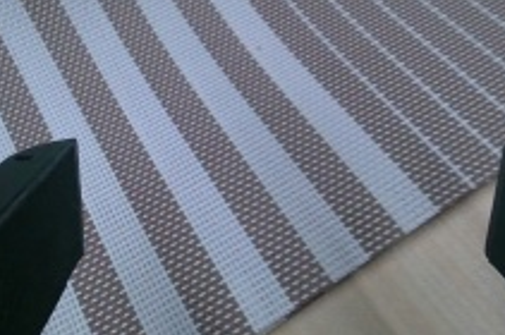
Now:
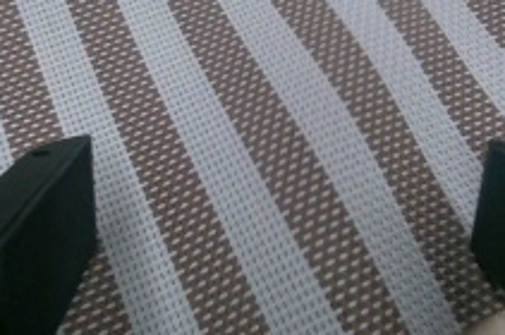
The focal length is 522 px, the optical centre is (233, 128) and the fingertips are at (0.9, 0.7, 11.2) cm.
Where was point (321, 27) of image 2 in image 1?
[180, 98]
